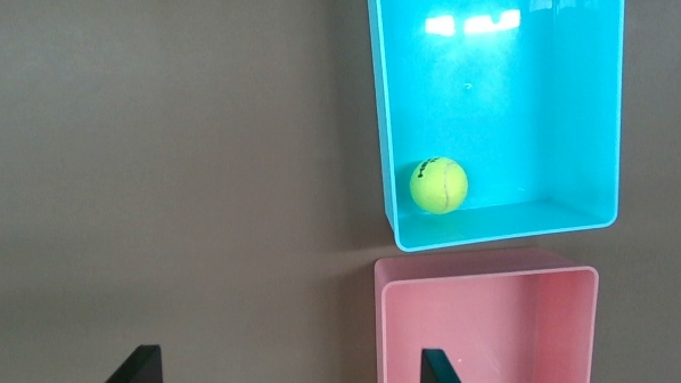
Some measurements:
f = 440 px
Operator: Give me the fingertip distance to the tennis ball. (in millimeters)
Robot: 362
